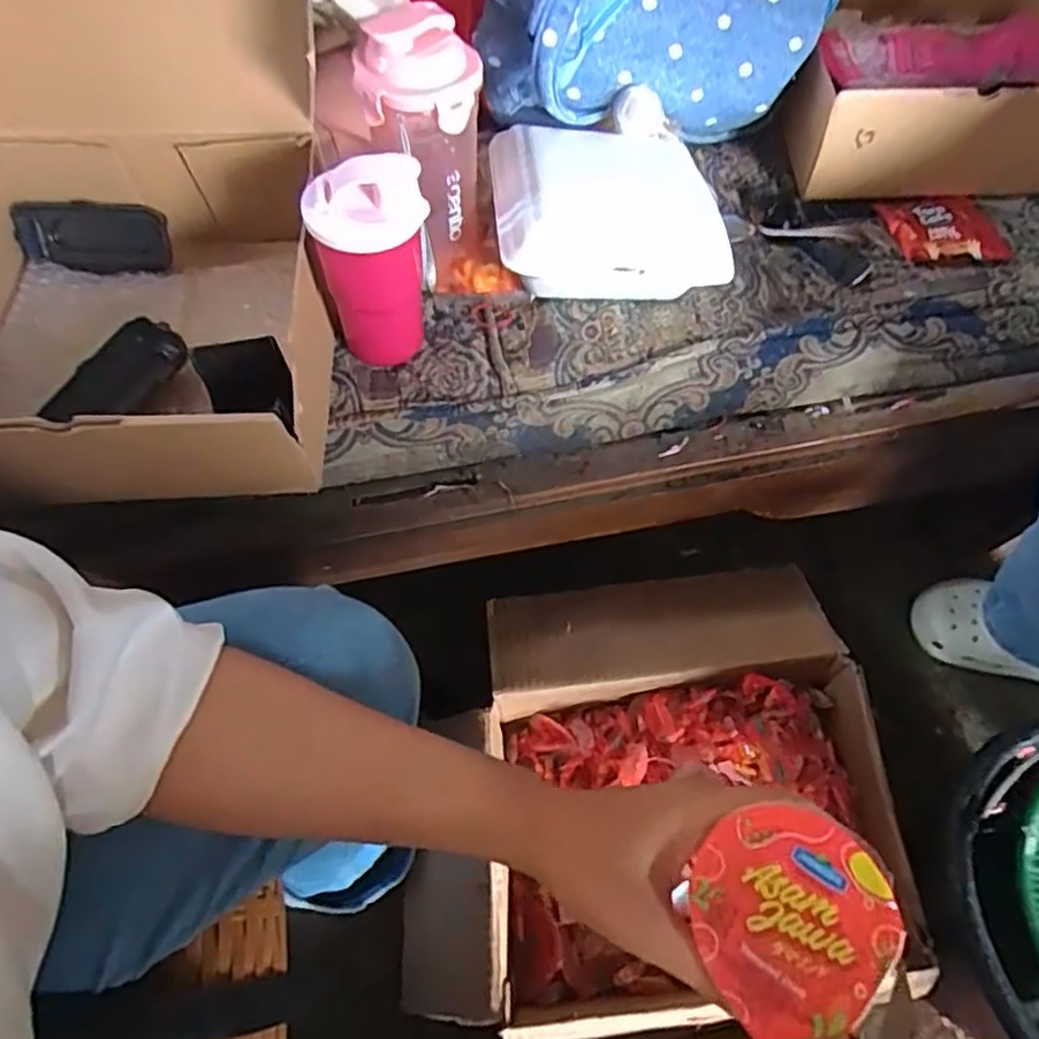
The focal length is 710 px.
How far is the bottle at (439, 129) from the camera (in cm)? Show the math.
Endpoints: (405, 2), (452, 293)
Actual size ≈ 22.1 cm
Size in pixels = sqrt((452 - 405)^2 + (293 - 2)^2) = 295 px
Distance from the camera = focal length * actual size / size in pixels = 710 * 22.1 / 295 = 53.2 cm
